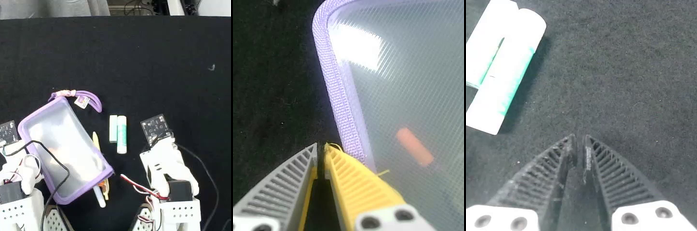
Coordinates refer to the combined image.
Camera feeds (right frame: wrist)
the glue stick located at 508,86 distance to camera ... 134mm
